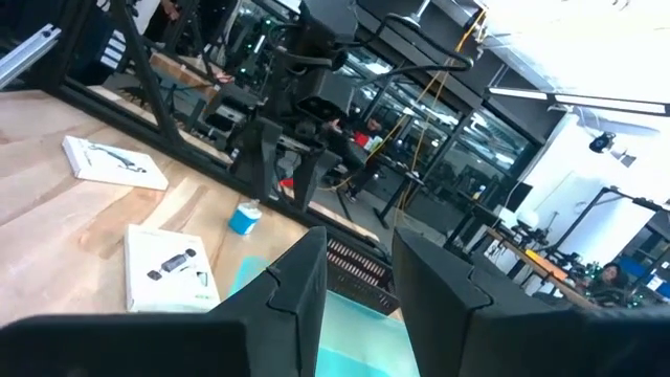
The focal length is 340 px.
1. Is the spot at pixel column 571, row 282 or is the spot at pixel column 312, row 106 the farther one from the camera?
the spot at pixel column 571, row 282
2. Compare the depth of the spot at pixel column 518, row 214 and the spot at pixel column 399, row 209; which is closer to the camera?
the spot at pixel column 518, row 214
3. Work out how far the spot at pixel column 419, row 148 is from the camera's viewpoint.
4.48 meters
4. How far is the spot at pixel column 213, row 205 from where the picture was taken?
0.56 meters
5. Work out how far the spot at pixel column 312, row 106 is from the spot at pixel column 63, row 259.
0.27 meters
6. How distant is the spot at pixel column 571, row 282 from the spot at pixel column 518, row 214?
0.83 meters
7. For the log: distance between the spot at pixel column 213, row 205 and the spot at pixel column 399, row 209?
4.20 meters
